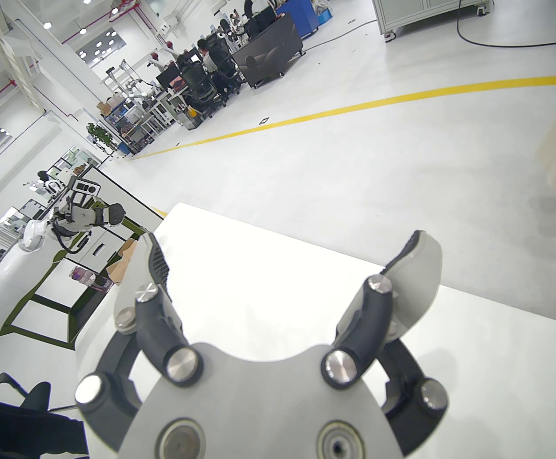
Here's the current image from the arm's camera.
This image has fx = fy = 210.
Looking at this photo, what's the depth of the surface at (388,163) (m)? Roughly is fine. 1.22 meters
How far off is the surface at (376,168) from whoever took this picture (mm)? 1240 millimeters
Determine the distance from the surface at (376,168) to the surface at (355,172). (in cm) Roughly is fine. 12 centimeters
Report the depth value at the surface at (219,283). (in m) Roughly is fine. 0.46 meters
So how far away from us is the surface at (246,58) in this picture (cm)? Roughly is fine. 276 centimeters
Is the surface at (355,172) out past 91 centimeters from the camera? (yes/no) Yes
